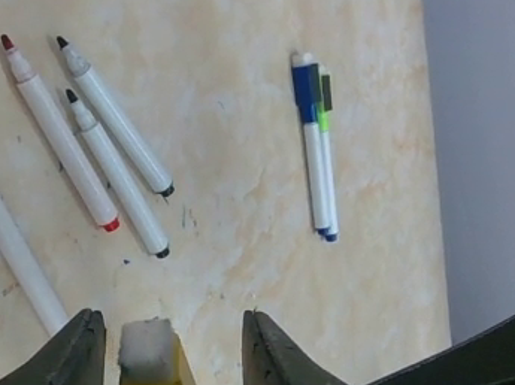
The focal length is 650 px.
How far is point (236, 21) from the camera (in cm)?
34.3
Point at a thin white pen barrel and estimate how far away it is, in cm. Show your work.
Location: (48, 115)
Edge pixels: (29, 80), (109, 223)
Size in pixels = √((109 − 29)² + (223 − 80)²) = 164 px
Actual size ≈ 6.5 cm
Depth = focal length × actual size / size in pixels = 650 × 6.5 / 164 = 25.8 cm
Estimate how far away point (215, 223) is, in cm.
33.7
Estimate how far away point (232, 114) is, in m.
0.34
